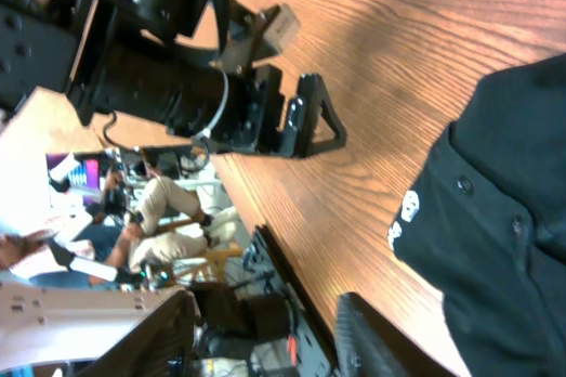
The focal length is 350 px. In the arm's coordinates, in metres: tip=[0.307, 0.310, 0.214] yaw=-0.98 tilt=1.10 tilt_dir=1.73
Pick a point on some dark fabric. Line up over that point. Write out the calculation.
Dark fabric: at (504, 239)
Going straight down, the gripper lands at: (564, 242)
Gap right in the image: about -0.031 m
Gap up in the image: about -0.005 m
Image right, in the arm's axes = (cos(yaw), sin(yaw)) = (cos(-0.98), sin(-0.98)) = (0.557, -0.830)
Image up, in the arm's axes = (-sin(yaw), cos(yaw)) = (0.830, 0.557)
Move = gap right * image right + gap up * image up = -0.031 * (0.557, -0.830) + (-0.005) * (0.830, 0.557) = (-0.021, 0.023) m
New position = tip + move = (0.307, 0.310) + (-0.021, 0.023) = (0.286, 0.333) m
Distance to move = sqrt((-0.021)^2 + 0.023^2) = 0.031 m
Lined up already (within 0.02 m)? 0.031 >= 0.02, so no
